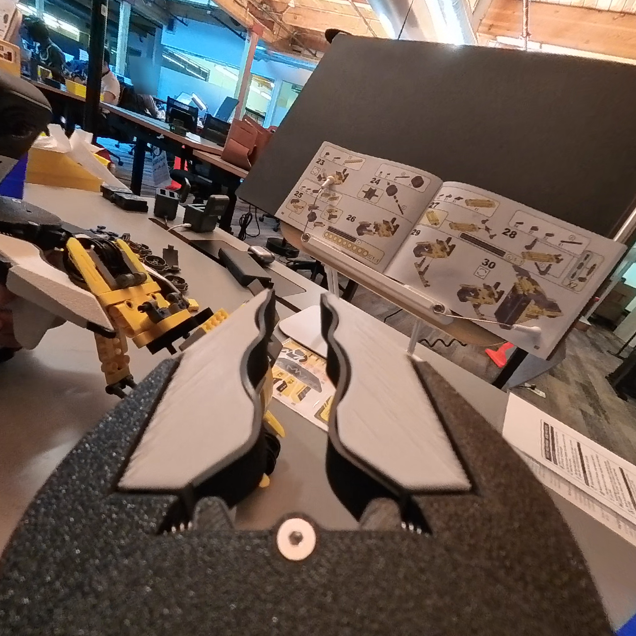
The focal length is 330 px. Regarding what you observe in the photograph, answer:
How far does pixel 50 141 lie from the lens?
0.680 metres

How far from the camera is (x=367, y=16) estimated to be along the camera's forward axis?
199.13 inches

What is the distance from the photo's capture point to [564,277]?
333 mm

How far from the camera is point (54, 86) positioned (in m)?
3.245

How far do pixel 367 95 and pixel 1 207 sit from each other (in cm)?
43.5

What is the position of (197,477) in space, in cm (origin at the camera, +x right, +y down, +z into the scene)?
(-2.3, 3.1, 6.3)

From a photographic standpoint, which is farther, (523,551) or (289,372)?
(289,372)

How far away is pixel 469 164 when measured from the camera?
1.269 ft

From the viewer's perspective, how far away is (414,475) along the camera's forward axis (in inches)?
2.58

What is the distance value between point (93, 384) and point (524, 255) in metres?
0.425

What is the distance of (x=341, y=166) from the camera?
45.9 cm

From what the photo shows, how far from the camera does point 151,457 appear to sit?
0.066 meters

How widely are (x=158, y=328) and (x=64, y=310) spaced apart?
0.168 ft

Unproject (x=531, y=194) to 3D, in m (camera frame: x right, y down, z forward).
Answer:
(0.217, -0.125, 0.355)

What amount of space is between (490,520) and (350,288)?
2200 millimetres

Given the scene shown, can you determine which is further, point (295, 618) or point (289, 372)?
point (289, 372)

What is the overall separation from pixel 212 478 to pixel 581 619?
0.060 m

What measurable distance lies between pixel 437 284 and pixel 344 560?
0.353 m

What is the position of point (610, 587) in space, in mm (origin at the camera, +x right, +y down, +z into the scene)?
(256, 237, 299)

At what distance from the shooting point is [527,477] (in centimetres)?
6.6
